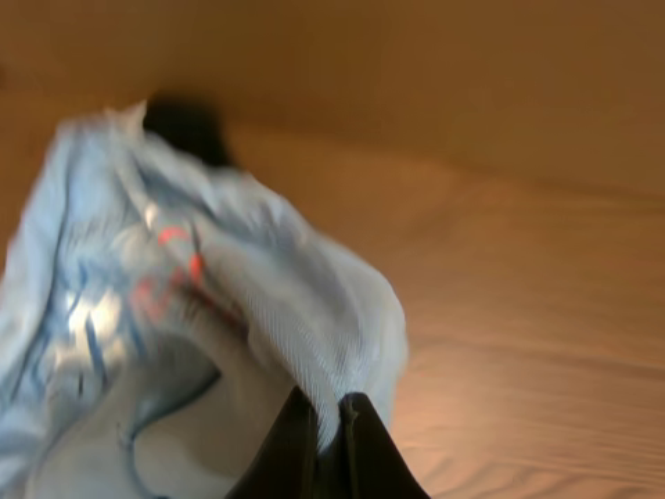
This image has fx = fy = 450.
farther one between point [391, 100] and point [191, 467] ... Point [391, 100]
distant one of point [180, 185], point [184, 447] ... Point [180, 185]
camera-to-point [413, 89] distance ... 330mm
camera depth of point [365, 64] ... 312mm
point [183, 392] depth ... 294mm
spatial distance point [191, 467] to point [413, 89] ... 295mm
Euclidean distance point [180, 185] to point [391, 100] ... 173mm
